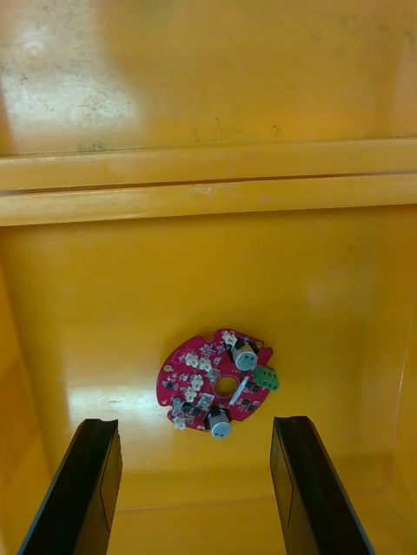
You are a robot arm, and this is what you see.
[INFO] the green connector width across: 0.017m
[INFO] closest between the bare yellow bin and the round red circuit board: The bare yellow bin
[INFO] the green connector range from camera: 0.258m
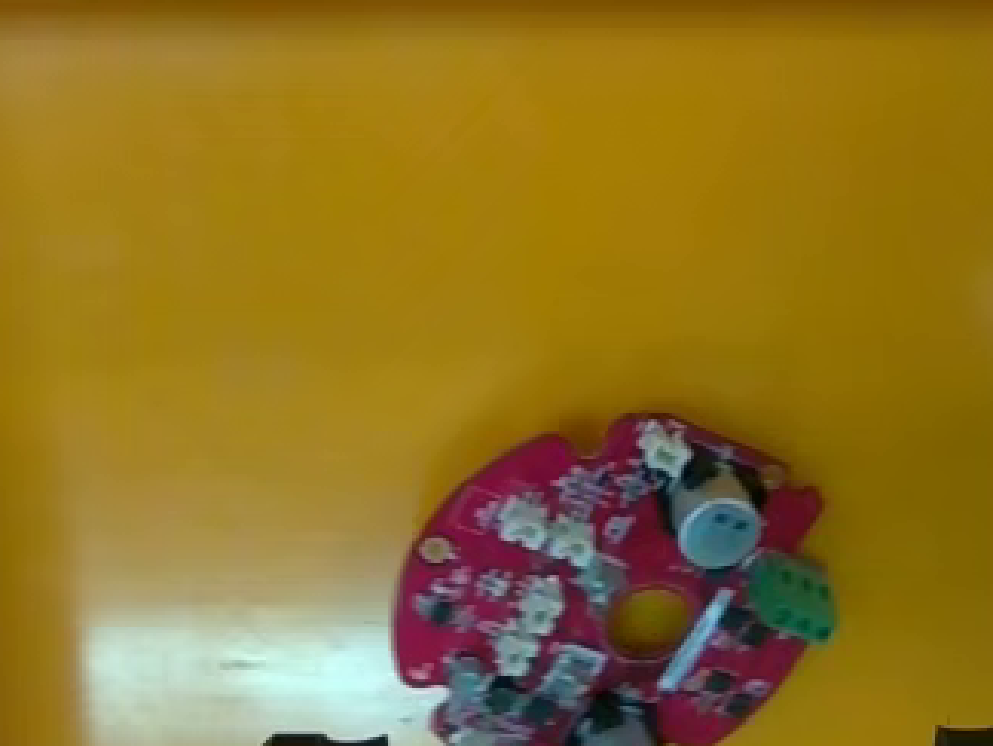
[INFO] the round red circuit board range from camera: 0.245m
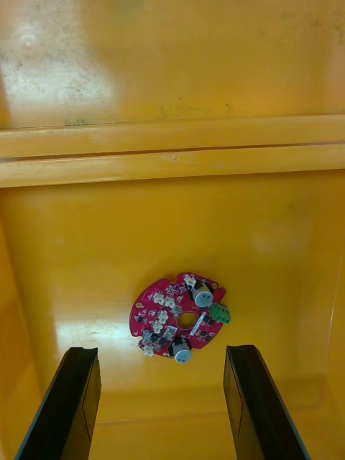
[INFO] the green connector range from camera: 0.258m
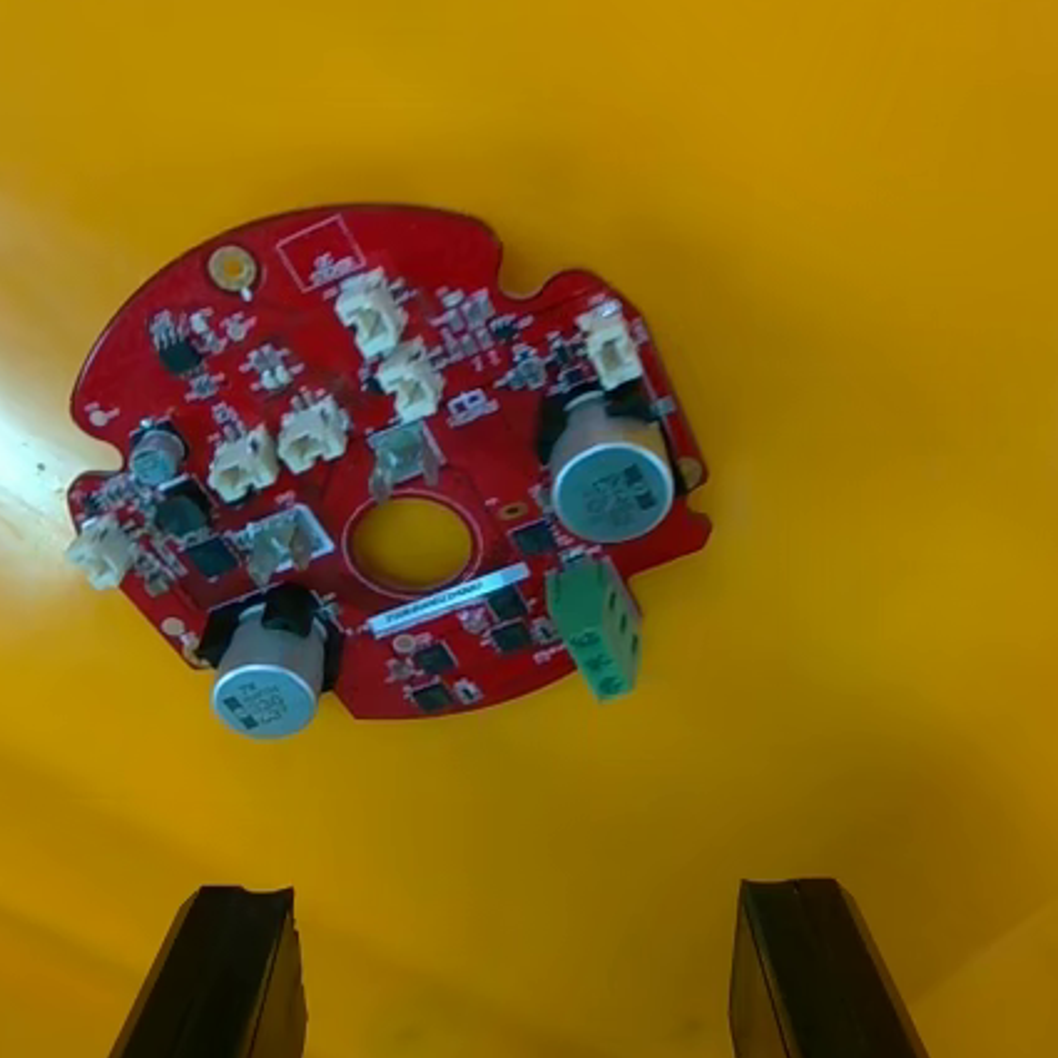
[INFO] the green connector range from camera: 0.146m
